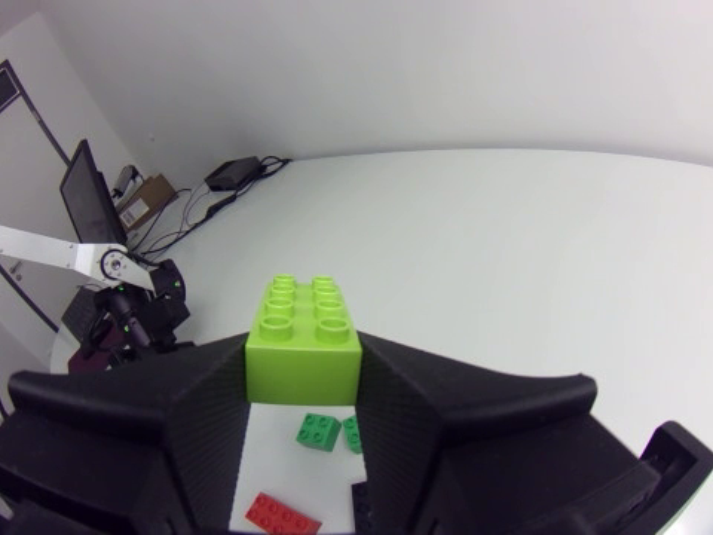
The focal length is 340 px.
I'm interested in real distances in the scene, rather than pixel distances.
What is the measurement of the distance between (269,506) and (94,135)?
2.867 meters

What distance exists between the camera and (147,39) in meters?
0.882

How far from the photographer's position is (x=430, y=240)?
45.0 centimetres

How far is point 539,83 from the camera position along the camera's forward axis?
0.420 meters

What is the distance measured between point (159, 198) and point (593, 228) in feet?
7.765

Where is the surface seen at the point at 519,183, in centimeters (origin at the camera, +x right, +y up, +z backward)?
(24.5, 11.9, -45.1)

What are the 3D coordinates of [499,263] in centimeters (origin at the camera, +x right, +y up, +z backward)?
(16.7, 0.3, -36.7)

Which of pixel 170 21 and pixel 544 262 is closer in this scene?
pixel 544 262

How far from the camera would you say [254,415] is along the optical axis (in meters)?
0.346

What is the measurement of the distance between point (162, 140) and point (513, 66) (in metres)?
1.765

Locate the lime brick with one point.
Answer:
(308,341)

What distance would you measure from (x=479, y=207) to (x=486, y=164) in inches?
4.80

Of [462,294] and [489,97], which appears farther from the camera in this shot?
[489,97]

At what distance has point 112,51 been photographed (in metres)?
1.094

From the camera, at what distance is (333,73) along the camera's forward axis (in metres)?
0.649

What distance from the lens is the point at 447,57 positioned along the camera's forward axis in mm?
483

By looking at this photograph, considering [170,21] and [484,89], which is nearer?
[484,89]

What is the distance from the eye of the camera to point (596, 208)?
348mm
